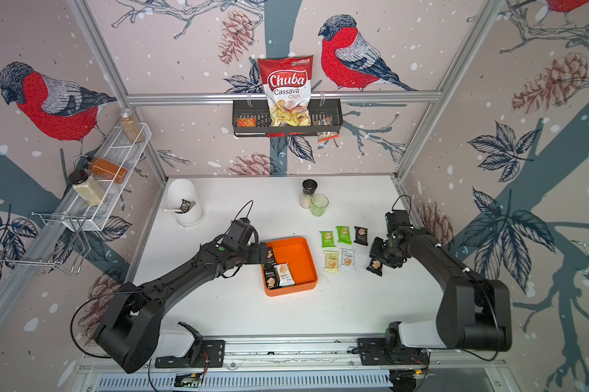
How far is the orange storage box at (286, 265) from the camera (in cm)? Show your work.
Physical size: about 19.8 cm
Opposite edges: (261, 269), (312, 261)
Size in pixels = sqrt((312 - 261)^2 + (269 - 261)^2) = 52 px
Focal length: about 250 px
Distance = focal length * physical size / size in pixels = 250 * 19.8 / 52 = 95.2 cm
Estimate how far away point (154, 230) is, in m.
1.050
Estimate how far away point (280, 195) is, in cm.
114.6
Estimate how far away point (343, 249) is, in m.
0.959
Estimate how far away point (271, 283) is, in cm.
85.4
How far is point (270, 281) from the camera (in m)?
0.858
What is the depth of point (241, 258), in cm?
71.2
